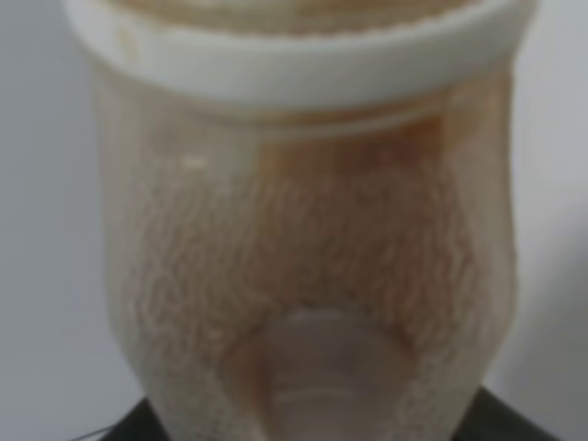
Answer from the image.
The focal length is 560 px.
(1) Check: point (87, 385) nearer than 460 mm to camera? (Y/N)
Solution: Y.
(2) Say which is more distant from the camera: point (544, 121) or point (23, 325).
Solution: Point (23, 325).
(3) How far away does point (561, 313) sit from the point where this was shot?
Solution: 174 mm.
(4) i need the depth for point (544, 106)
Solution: 164 mm.
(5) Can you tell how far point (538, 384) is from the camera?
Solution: 191 mm.
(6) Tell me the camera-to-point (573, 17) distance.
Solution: 151 mm.
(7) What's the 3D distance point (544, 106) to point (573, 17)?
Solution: 25 mm.
